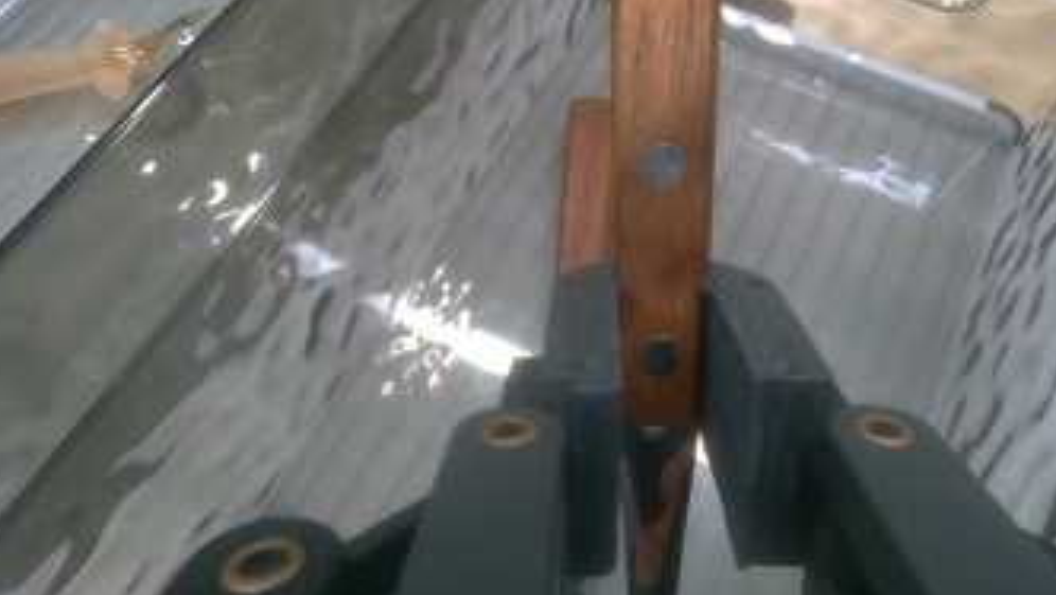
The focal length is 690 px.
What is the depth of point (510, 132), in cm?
22.4
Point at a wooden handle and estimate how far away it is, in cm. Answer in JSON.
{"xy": [675, 116], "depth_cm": 8.0}
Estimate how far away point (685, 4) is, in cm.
7.9
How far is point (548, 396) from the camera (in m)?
0.07
